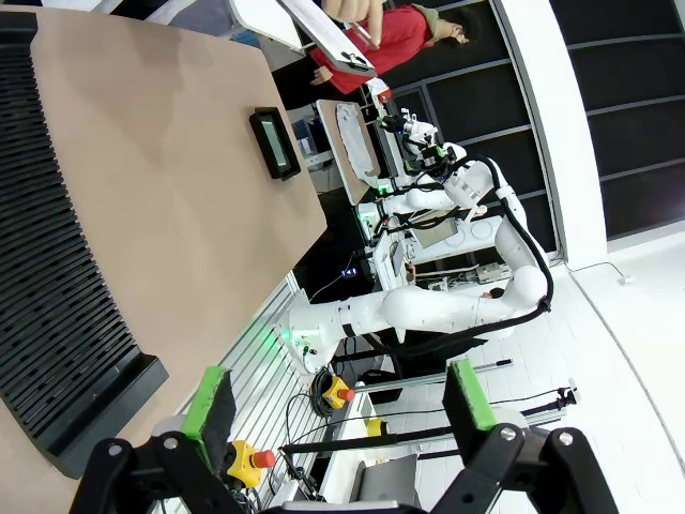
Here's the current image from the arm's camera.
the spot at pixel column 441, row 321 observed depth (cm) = 95.7
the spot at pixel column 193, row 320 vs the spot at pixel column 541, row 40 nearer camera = spot at pixel column 193, row 320
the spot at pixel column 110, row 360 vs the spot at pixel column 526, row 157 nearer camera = spot at pixel column 110, row 360
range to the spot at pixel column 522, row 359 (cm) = 356.1
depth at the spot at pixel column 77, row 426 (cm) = 29.1
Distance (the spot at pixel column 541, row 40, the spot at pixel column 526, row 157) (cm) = 154.4
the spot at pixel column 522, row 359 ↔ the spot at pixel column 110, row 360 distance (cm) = 391.8
